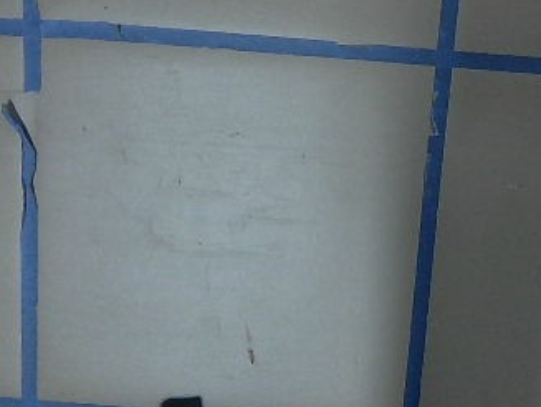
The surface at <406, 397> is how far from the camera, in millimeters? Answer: 495 mm.
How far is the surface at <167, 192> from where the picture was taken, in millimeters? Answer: 479 mm.
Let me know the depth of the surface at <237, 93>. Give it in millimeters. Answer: 459 mm.
